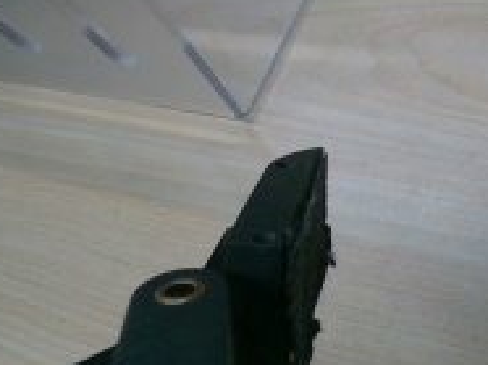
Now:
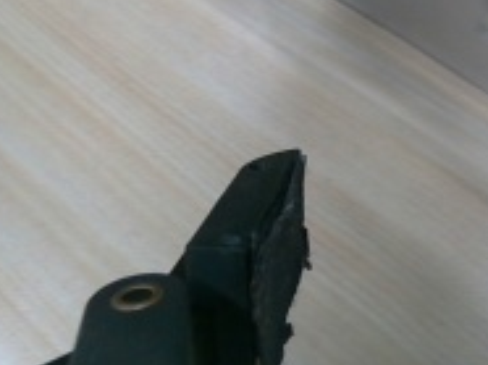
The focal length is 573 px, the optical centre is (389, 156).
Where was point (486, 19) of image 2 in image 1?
[10, 32]
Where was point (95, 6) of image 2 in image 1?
out of view
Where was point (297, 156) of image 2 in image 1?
on the gripper
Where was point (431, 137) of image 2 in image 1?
[50, 155]
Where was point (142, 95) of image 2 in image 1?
out of view
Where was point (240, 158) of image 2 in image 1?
out of view
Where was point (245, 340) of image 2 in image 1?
on the gripper
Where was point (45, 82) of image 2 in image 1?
out of view
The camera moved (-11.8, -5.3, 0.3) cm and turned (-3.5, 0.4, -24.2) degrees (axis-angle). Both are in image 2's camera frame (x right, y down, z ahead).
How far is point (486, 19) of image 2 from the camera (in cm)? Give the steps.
Match in image 1: (10, 32)
Lens distortion: small
Corrected for the turn = (10, 32) rotated by (3.5, -0.4, 24.2) degrees = (89, -155)
Disparity in x = 89 - 486 = -397 px
Pixels from centre = 89 - 389 = -300 px
Depth = (focal length * move right - pixels from centre * move ahead) / disparity = (573 * (-11.8) - (-300) * 0.3) / (-397) = (-6761.4 - (-90)) / (-397) = -6671.4 / (-397) = 16.8 cm
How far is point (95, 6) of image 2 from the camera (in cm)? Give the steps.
Match in image 1: out of view, so can't triangulate
Depth ≈ 21.2 cm
